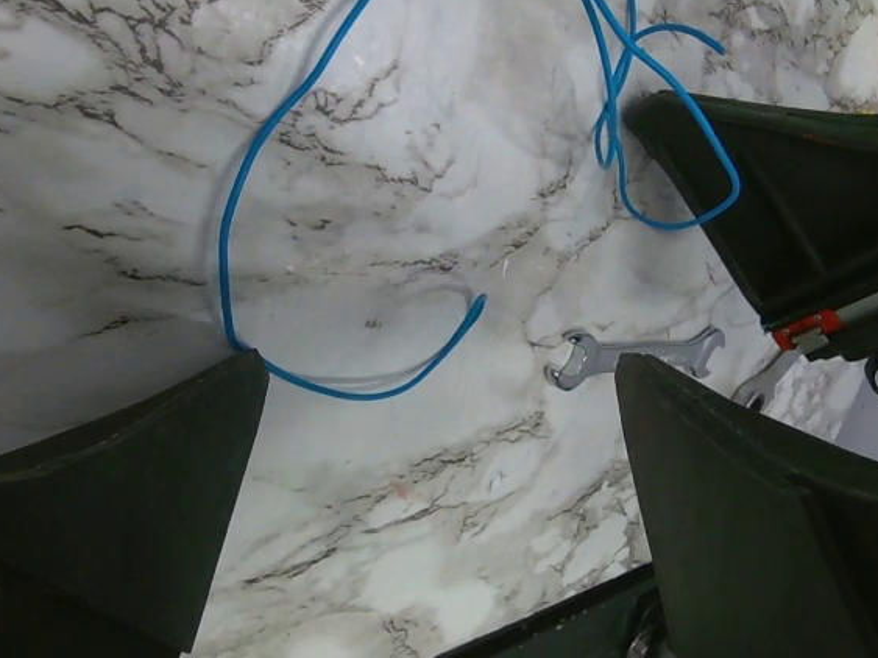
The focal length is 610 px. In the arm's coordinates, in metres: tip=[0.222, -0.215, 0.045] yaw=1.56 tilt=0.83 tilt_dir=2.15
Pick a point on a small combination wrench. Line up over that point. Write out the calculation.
Small combination wrench: pixel (594, 357)
Spot straight below the gripper: (367, 320)
Error right in the picture ≈ 0.103 m
Error up in the picture ≈ -0.054 m
Picture right, in the arm's axes = (cos(yaw), sin(yaw)) = (cos(1.56), sin(1.56)) = (0.011, 1.000)
Picture up, in the arm's axes = (-sin(yaw), cos(yaw)) = (-1.000, 0.011)
Move = error right · picture right + error up · picture up = 0.103 · (0.011, 1.000) + (-0.054) · (-1.000, 0.011) = (0.055, 0.102) m
New position = tip + move = (0.222, -0.215) + (0.055, 0.102) = (0.277, -0.113) m
Length of the move = √(0.055² + 0.102²) = 0.116 m
Already lined up (within 0.02 m)? 0.116 ≥ 0.02, so no
